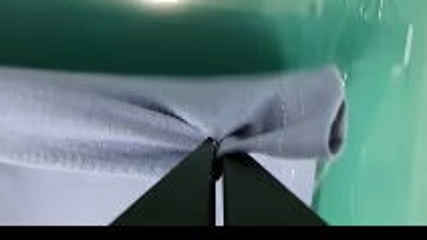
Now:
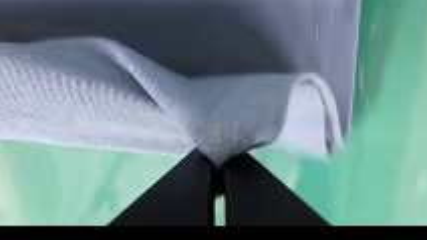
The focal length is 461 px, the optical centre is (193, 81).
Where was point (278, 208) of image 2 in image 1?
on the gripper
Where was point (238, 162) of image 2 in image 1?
on the gripper
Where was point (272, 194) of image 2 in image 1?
on the gripper
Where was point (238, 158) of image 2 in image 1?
on the gripper
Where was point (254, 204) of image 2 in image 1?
on the gripper
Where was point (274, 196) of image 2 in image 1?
on the gripper
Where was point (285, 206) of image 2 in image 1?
on the gripper
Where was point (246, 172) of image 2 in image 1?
on the gripper
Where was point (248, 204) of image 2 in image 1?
on the gripper
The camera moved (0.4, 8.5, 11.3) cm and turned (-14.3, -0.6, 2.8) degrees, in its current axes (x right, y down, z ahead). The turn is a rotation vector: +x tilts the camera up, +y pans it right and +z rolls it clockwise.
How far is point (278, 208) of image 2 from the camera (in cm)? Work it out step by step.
Match in image 1: it moves with the camera, so can't triangulate
Depth by eye: about 11.2 cm
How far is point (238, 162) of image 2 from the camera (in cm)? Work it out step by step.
Match in image 1: it moves with the camera, so can't triangulate
Depth by eye: about 14.0 cm
